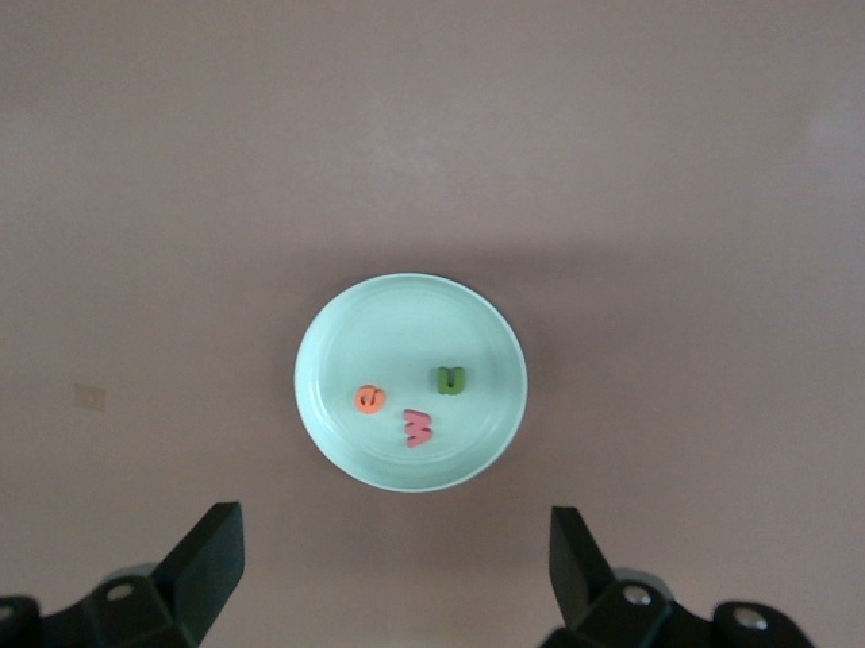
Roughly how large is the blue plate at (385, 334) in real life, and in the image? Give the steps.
Physical span ≈ 19.7 cm
Edge pixels: (295, 383), (526, 383)
Span in pixels = 526 - 295 = 231 px
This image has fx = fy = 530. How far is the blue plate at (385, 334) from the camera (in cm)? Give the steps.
Distance from the camera = focal length * physical span / span in pixels = 530 * 19.7 / 231 = 45.2 cm
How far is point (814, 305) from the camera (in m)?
0.443
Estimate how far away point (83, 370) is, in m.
0.483
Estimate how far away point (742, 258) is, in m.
0.436
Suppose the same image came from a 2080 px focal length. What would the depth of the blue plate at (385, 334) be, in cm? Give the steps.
Distance from the camera = focal length * physical span / span in pixels = 2080 * 19.7 / 231 = 177.4 cm
